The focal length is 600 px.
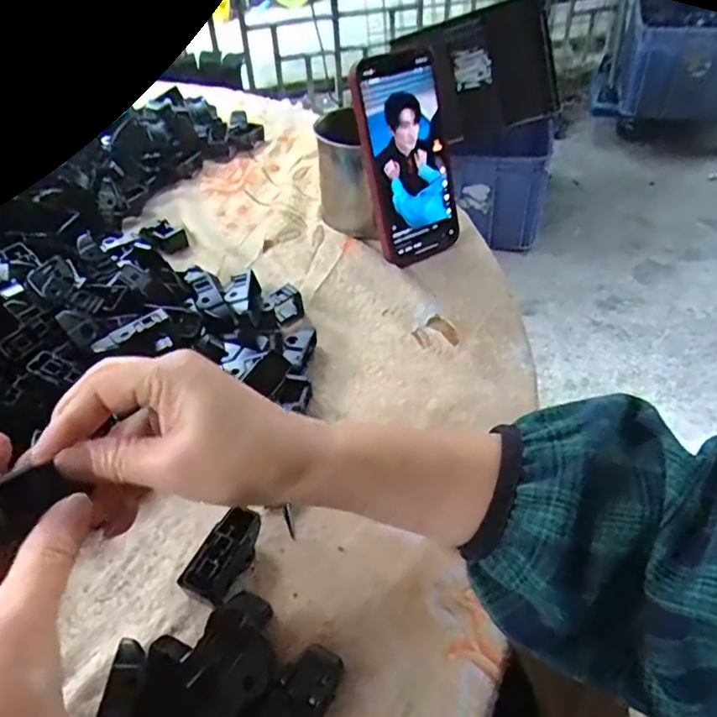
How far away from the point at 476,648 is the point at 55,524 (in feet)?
0.63

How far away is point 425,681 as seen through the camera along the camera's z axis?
0.27m

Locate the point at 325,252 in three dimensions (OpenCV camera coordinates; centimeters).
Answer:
(-3.0, -9.5, 53.3)

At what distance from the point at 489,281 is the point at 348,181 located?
0.15m

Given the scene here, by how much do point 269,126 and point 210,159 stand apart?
4.18 inches

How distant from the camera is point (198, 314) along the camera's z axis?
422mm

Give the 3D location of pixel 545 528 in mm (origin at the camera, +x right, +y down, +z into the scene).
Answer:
(82, 75, 262)

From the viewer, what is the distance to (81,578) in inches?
12.45

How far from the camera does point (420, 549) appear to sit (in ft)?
1.04

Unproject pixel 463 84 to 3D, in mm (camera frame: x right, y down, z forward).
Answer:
(299, -778, 1692)

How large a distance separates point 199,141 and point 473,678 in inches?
24.23

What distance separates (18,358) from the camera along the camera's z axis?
373 mm

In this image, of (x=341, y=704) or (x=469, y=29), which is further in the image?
(x=469, y=29)

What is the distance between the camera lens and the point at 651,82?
243.2cm

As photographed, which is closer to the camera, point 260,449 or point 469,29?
point 260,449

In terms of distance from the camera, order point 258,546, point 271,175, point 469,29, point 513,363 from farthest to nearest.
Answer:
point 469,29 > point 271,175 > point 513,363 > point 258,546

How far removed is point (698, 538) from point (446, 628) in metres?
0.12

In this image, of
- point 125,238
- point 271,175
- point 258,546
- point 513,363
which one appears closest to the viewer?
point 258,546

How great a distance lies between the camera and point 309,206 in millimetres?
597

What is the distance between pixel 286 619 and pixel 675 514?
191 mm

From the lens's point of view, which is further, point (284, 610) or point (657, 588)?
point (284, 610)

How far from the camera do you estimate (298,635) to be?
29.0 centimetres

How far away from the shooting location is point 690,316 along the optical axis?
1.74 m
